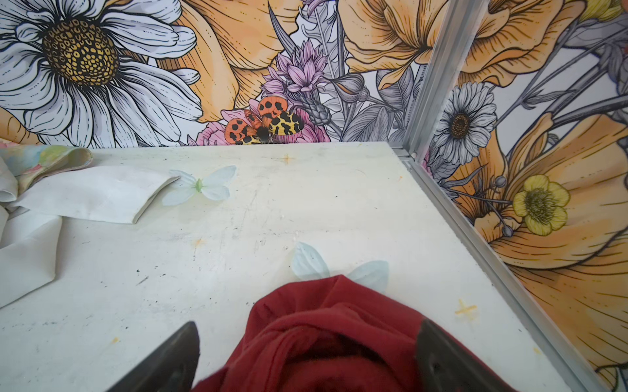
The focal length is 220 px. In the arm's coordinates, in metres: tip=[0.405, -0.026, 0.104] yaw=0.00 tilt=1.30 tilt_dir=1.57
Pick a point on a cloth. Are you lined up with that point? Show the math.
Cloth: pixel (108, 193)
Spot straight below the gripper: (302, 387)
Error right in the image ≈ -0.252 m
Error up in the image ≈ 0.185 m
Image right, in the arm's axes = (cos(yaw), sin(yaw)) = (cos(0.00), sin(0.00)) = (1.000, 0.000)
Image up, in the arm's axes = (-sin(yaw), cos(yaw)) = (0.000, 1.000)
Move = error right * image right + error up * image up = -0.252 * (1.000, 0.000) + 0.185 * (0.000, 1.000) = (-0.252, 0.185) m
New position = tip + move = (0.405, -0.026) + (-0.252, 0.185) = (0.153, 0.159) m
Distance to move = sqrt((-0.252)^2 + 0.185^2) = 0.313 m
Lined up (within 0.02 m)? 0.313 >= 0.02, so no
